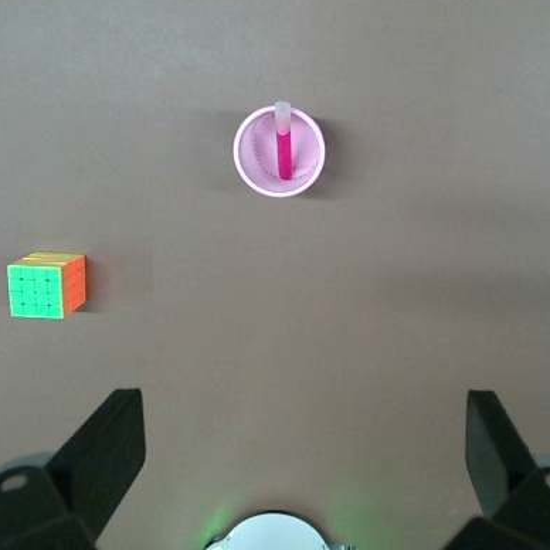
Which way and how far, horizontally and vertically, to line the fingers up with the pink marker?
left: 5 cm, up: 13 cm
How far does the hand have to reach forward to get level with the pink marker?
~38 cm
